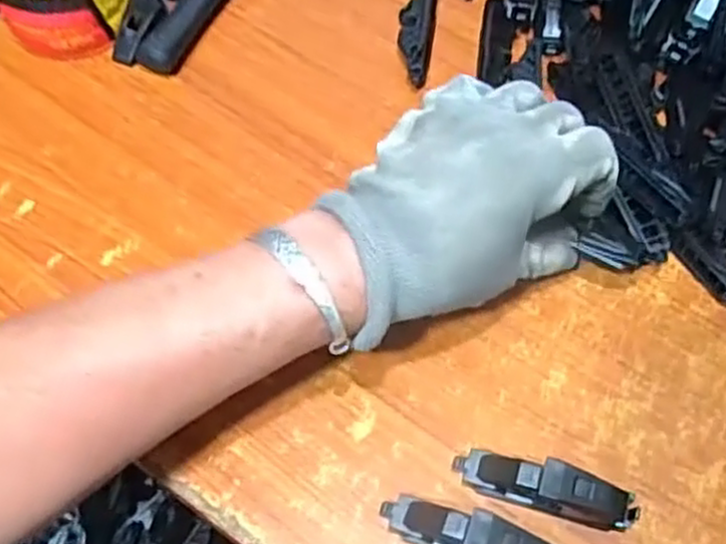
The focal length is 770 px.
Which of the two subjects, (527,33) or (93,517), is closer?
(527,33)

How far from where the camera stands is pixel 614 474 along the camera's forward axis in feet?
1.128

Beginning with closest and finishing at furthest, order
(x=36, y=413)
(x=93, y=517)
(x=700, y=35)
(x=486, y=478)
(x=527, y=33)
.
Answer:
1. (x=36, y=413)
2. (x=486, y=478)
3. (x=700, y=35)
4. (x=527, y=33)
5. (x=93, y=517)

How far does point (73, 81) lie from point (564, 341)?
31.9cm

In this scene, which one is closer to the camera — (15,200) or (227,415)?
(227,415)

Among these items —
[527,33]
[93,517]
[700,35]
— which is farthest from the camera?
[93,517]

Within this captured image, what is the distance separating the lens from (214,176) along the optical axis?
1.434 feet

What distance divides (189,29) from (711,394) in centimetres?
35.9

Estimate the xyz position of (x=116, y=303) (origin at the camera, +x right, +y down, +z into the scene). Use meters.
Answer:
(-0.090, 0.012, 0.293)

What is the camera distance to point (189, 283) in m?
0.303

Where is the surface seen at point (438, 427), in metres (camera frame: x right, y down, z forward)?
(0.036, 0.074, 0.360)

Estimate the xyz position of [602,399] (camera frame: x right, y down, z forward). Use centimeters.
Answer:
(11.7, 6.2, 36.4)

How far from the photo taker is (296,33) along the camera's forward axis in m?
0.497

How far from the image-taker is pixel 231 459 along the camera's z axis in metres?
0.353

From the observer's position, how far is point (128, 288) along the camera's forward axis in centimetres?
29.9

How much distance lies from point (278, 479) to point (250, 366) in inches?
2.87

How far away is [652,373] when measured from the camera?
0.370 metres

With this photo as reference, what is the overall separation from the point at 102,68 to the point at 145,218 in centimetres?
11.3

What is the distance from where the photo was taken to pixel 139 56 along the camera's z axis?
18.73 inches

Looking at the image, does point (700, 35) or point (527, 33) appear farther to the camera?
point (527, 33)

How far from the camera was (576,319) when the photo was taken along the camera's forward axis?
15.24 inches

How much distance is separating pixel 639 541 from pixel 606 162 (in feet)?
0.553

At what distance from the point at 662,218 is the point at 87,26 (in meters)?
0.340
